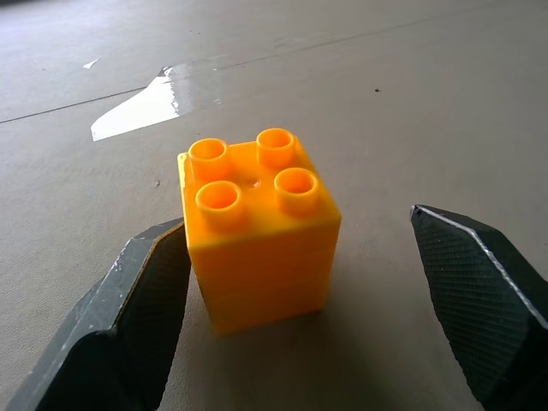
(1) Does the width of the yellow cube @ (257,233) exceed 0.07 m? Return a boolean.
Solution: false
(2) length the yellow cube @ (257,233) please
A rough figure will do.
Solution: approx. 0.05 m
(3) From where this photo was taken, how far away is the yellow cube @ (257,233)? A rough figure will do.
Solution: approx. 0.07 m
